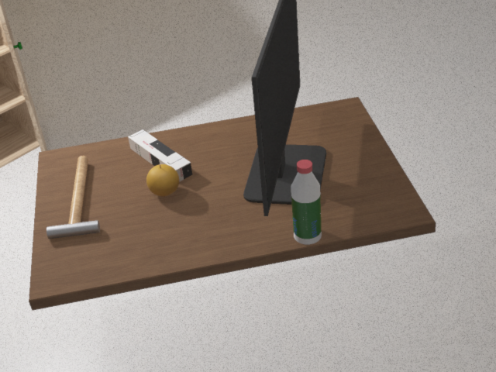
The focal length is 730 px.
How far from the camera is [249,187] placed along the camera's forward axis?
1.668m

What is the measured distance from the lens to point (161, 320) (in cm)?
223.7

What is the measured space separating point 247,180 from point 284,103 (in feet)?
0.682

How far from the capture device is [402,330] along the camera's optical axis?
2128 mm

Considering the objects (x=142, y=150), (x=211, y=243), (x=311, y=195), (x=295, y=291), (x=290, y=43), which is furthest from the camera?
(x=295, y=291)

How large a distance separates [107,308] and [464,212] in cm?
123.4

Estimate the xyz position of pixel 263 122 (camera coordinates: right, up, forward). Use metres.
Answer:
(0.029, 0.117, 1.362)

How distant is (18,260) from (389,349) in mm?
1279

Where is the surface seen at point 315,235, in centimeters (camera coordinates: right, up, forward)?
(13.9, -10.1, 150.6)

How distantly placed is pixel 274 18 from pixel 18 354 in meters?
1.328

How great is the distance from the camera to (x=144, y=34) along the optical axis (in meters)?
3.816

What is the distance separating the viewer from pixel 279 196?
163.2 cm

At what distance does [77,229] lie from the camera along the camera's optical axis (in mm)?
1583

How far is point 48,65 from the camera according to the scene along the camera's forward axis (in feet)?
11.911

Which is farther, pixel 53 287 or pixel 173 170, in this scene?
pixel 173 170

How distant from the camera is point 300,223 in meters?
1.486

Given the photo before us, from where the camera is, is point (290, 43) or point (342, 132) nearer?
point (290, 43)
